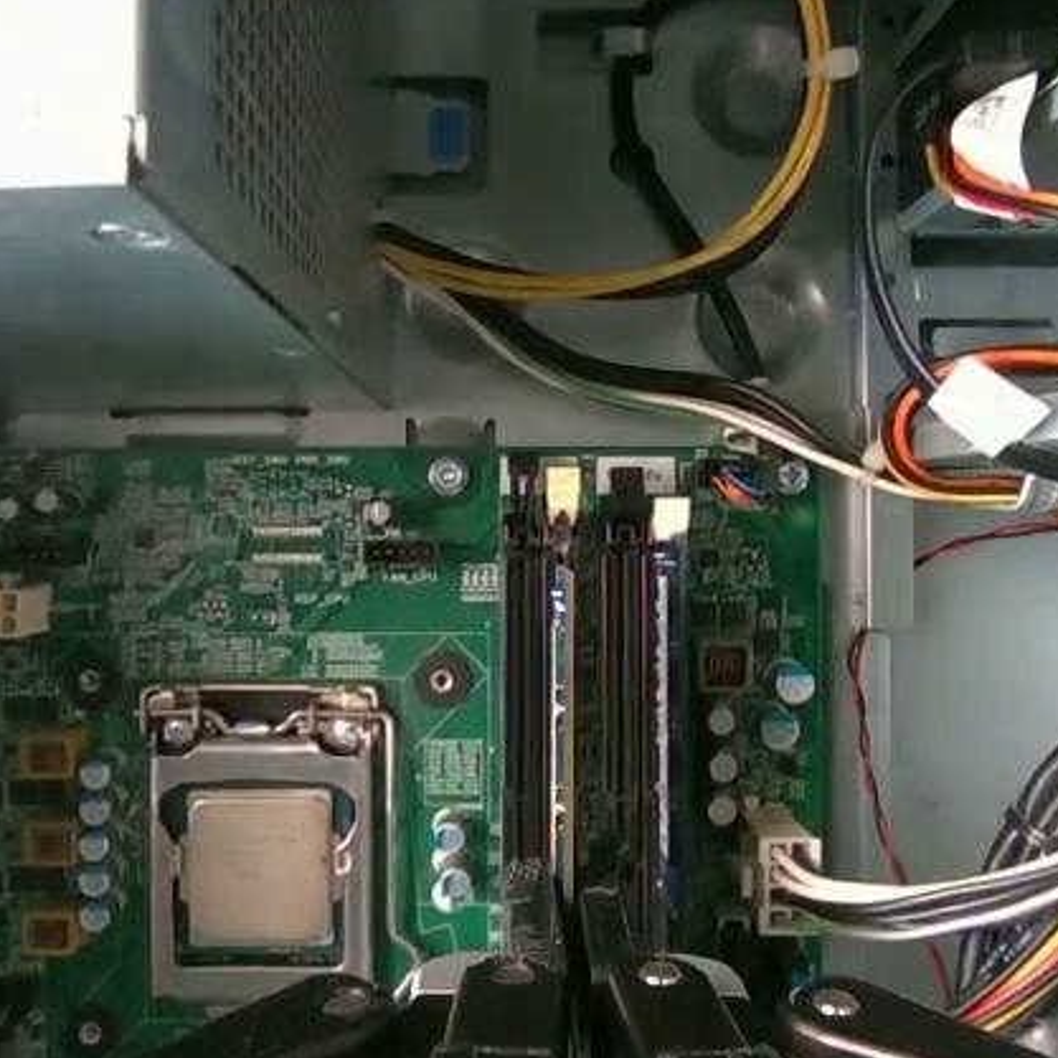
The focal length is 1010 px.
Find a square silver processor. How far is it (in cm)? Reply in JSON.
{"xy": [257, 868], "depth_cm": 20.6}
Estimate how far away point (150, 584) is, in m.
0.213
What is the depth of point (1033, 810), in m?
0.168
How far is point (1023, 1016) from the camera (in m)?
0.159
